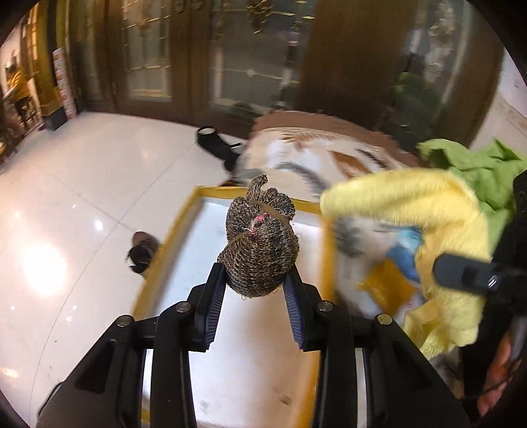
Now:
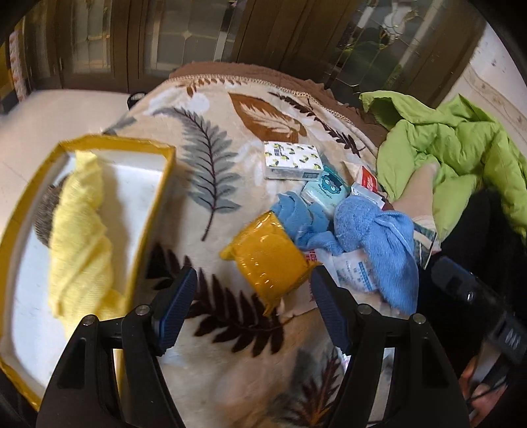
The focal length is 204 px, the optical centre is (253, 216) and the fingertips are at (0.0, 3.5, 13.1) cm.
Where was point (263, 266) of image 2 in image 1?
[384, 292]
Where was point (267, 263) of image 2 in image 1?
[387, 290]
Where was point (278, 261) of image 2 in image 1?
[393, 288]
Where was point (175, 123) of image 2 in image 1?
[301, 180]
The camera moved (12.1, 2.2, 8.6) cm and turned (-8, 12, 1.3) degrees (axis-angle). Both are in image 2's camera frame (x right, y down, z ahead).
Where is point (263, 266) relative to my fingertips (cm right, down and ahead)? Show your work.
Same point in image 1: (384, 292)
Lens distortion: too large to triangulate
Depth ≈ 16.0 cm
Right of the camera = (x - centre x) × depth / focal length = (263 - 253) × 16.0 / 204 = 0.8 cm
Down from the camera = (y - centre y) × depth / focal length = (266 - 216) × 16.0 / 204 = 3.9 cm
From the fingertips = (right, down, depth) - fingertips = (0.8, 3.9, 16.0) - (0.0, 3.5, 13.1) = (0.8, 0.4, 2.9) cm
If I closed now, would that point be between the fingertips? no
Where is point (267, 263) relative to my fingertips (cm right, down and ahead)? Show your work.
Same point in image 1: (387, 290)
Lens distortion: too large to triangulate
Depth ≈ 16.1 cm
Right of the camera = (x - centre x) × depth / focal length = (267 - 253) × 16.1 / 204 = 1.1 cm
Down from the camera = (y - centre y) × depth / focal length = (263 - 216) × 16.1 / 204 = 3.7 cm
From the fingertips = (right, down, depth) - fingertips = (1.1, 3.7, 16.1) - (0.0, 3.5, 13.1) = (1.1, 0.2, 3.0) cm
If I closed now, would that point be between the fingertips? no
